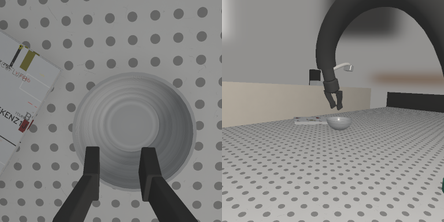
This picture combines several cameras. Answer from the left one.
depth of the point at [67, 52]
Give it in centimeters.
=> That's 23.9 centimeters.
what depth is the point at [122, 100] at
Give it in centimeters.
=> Estimated at 24.0 centimeters.
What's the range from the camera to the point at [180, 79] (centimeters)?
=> Somewhere near 23.8 centimeters.
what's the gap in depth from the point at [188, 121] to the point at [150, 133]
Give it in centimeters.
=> It's 3.6 centimeters farther away.
